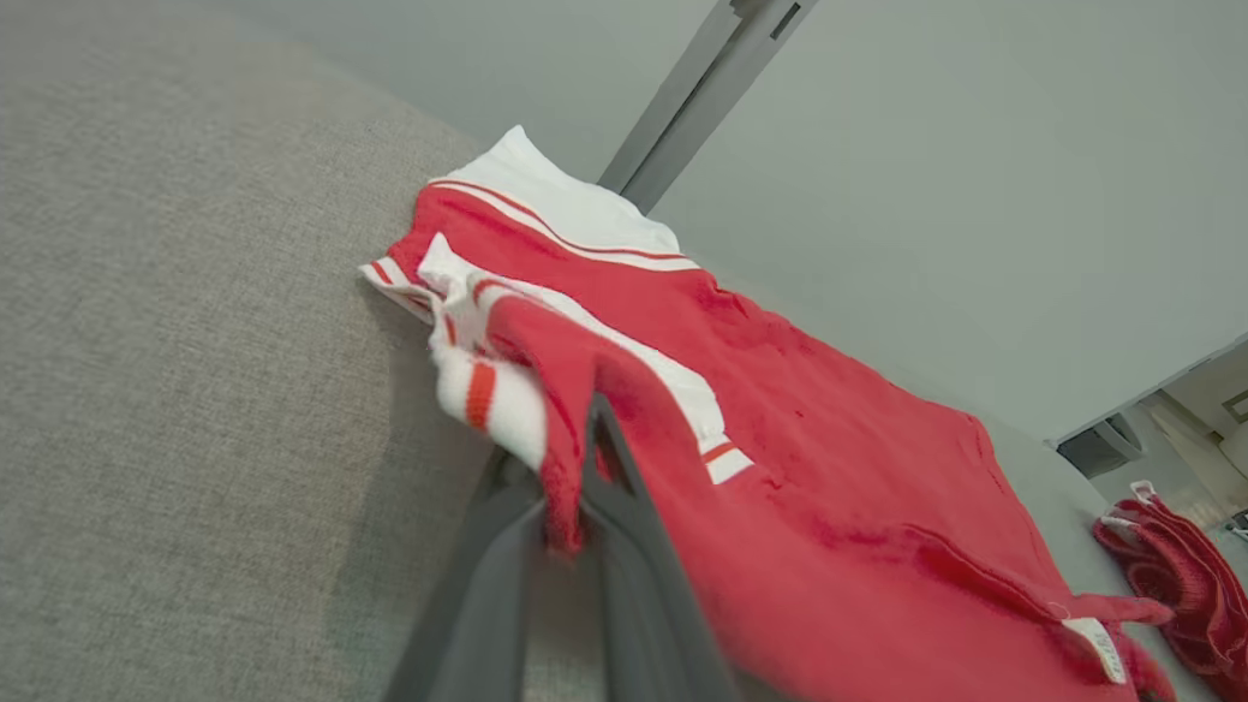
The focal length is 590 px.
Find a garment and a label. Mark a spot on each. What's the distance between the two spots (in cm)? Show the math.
Garment: pixel (887, 598), depth ≈ 24.0 cm
Label: pixel (1085, 624), depth ≈ 27.2 cm
Gap in the image plane ≈ 12.5 cm
Depth gap = 27.2 - 24.0 = 3.2 cm
Distance = √(gap in the image plane² + depth gap²) = √(12.5² + 3.2²) = 12.9 cm
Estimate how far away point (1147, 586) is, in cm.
41.4
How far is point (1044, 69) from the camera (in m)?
0.579
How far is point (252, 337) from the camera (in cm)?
17.6
